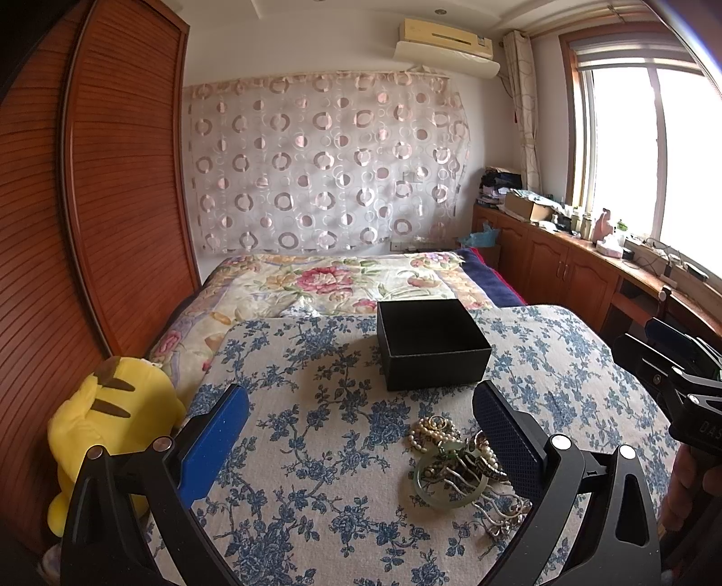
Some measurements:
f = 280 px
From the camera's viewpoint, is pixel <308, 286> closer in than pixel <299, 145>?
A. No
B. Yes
B.
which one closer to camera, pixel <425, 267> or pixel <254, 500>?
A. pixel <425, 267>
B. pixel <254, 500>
B.
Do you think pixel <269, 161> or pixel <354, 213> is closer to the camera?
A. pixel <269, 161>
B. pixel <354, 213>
A.
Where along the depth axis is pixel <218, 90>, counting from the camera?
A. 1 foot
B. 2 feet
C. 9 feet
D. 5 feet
D.
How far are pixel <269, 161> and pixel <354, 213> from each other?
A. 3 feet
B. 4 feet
A.
